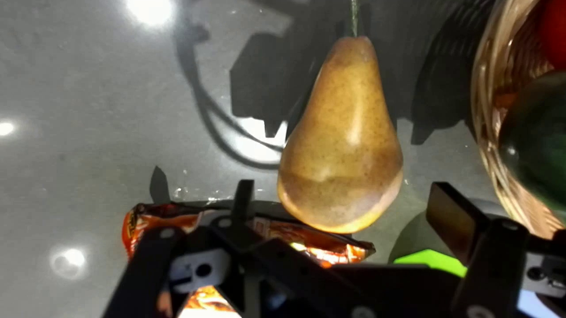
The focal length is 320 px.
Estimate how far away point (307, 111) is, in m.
0.17
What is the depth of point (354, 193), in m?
0.16
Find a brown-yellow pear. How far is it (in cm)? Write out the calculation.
Position in the image: (342, 132)
Opposite edges: (314, 227), (381, 83)
Size in the image = sqrt((381 - 314)**2 + (227 - 83)**2) = 159 px
True size ~ 8.3 cm
Distance = focal length * true size / size in the image = 320 * 8.3 / 159 = 16.7 cm
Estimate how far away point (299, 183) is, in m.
0.17
